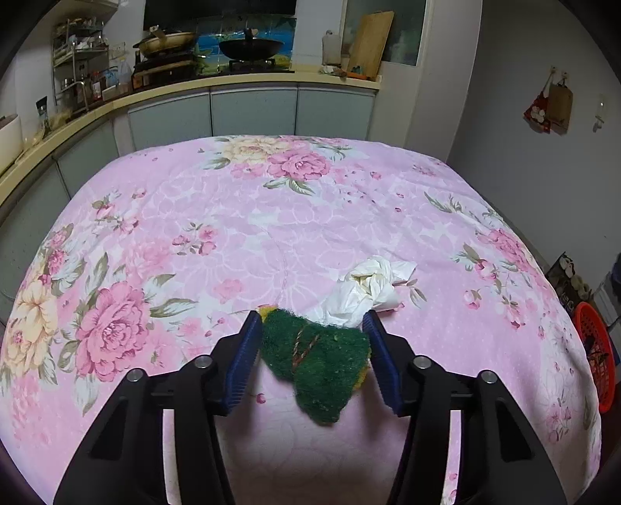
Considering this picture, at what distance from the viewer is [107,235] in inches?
6.77

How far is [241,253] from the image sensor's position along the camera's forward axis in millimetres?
181

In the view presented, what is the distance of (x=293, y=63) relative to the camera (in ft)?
3.64

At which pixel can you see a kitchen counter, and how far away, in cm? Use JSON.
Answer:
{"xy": [248, 79], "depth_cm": 73.0}

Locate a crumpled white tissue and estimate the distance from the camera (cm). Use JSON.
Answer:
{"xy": [365, 287], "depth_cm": 14.6}

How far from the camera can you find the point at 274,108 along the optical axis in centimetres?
84.8

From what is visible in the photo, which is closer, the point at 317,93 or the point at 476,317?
the point at 476,317

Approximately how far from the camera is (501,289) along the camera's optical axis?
0.18 metres

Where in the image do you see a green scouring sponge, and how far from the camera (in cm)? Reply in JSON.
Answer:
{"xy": [316, 361], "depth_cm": 10.0}

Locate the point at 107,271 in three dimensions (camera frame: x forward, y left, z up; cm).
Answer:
(14.8, 17.1, -1.1)

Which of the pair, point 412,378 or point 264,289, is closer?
point 412,378

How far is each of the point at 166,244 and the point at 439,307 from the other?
8.90 inches

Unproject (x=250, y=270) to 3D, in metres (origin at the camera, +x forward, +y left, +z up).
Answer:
(0.171, 0.044, -0.009)

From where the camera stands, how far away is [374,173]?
0.30m

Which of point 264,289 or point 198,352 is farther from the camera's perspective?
point 264,289

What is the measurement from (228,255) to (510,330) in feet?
0.81

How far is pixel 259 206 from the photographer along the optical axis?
222mm

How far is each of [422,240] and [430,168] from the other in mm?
220

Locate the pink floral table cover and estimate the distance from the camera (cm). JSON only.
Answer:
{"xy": [252, 232], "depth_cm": 19.8}

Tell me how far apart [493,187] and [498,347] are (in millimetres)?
2221

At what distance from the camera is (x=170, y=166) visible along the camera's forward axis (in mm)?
258
